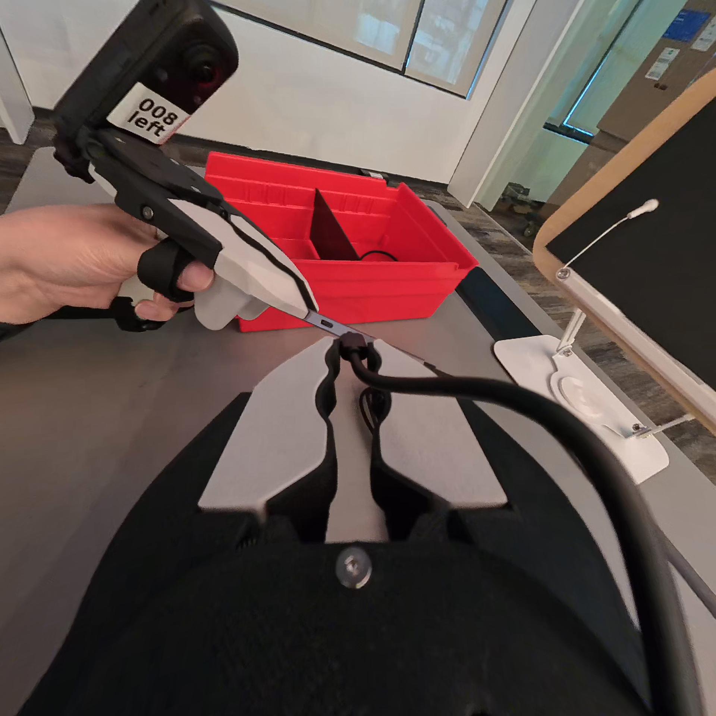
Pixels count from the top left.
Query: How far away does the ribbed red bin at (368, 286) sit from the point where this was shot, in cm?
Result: 33 cm.
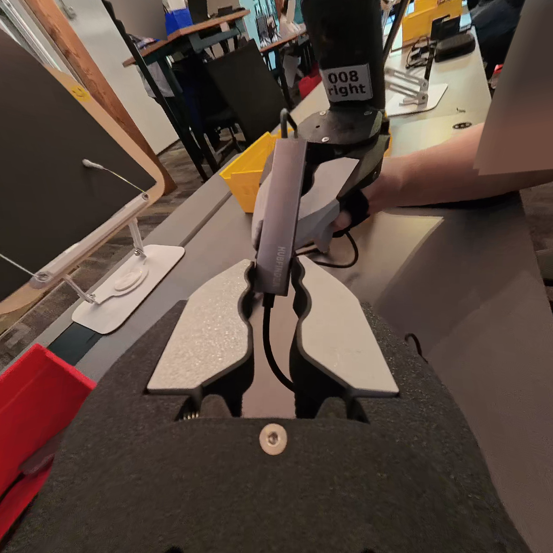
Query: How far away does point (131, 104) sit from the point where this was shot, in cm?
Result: 423 cm.
